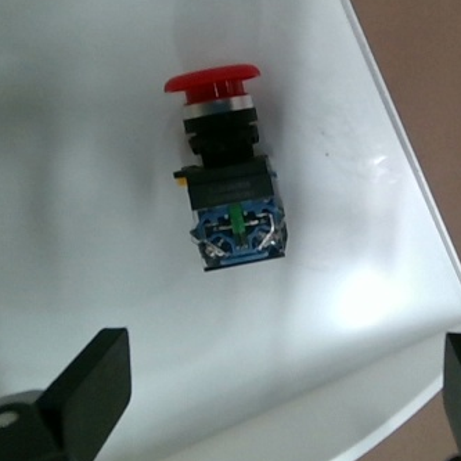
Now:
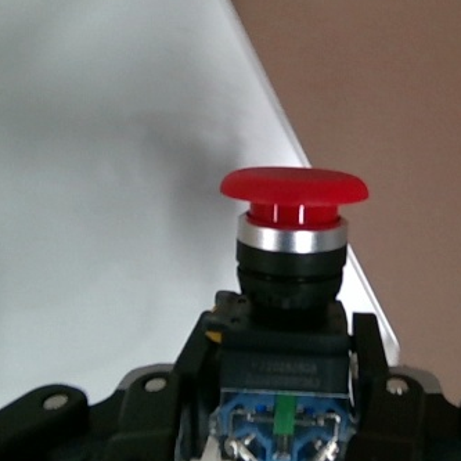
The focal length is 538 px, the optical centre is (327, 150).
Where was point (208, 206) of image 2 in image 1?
[277, 143]
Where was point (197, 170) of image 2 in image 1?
[268, 103]
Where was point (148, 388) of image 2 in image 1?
on the gripper
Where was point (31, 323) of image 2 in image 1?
[87, 250]
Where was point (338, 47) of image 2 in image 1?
out of view
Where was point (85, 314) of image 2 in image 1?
[142, 247]
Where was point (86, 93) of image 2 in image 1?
[156, 11]
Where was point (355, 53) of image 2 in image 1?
[444, 1]
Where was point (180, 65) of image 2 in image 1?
out of view
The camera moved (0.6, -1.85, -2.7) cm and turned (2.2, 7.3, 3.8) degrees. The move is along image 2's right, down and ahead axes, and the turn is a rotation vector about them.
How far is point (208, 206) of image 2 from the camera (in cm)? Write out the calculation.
In image 1: (277, 143)
Lens distortion: small
With the camera's turn undone = (277, 143) rotated by (-2.2, -7.3, -3.8) degrees = (207, 169)
Disparity in y = 169 - 206 = -37 px
Pixels from centre = 169 - 150 = 19 px
Depth = (focal length · move down - pixels from centre · move ahead) / disparity = (538 · (-1.85) - 19 · (-2.7)) / (-37) = (-995.3 - (-51.3)) / (-37) = -944 / (-37) = 25.5 cm
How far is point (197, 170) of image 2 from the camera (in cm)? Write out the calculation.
In image 1: (268, 103)
Lens distortion: small
With the camera's turn undone = (268, 103) rotated by (-2.2, -7.3, -3.8) degrees = (195, 129)
Disparity in y = 129 - 170 = -41 px
Pixels from centre = 129 - 150 = -21 px
Depth = (focal length · move down - pixels from centre · move ahead) / disparity = (538 · (-1.85) - (-21) · (-2.7)) / (-41) = (-995.3 - 56.7) / (-41) = -1052 / (-41) = 25.7 cm
